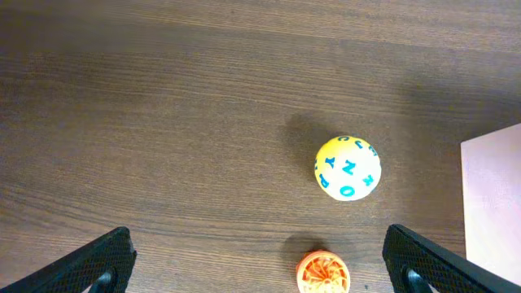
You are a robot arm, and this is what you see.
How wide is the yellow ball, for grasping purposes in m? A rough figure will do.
0.06
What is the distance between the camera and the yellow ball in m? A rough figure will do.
0.24
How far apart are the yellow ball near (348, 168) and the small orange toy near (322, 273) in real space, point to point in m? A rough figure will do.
0.11
